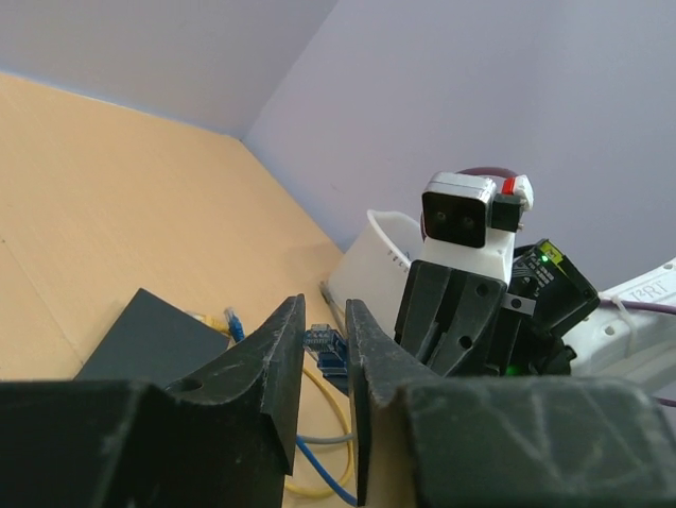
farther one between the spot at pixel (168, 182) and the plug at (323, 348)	spot at pixel (168, 182)
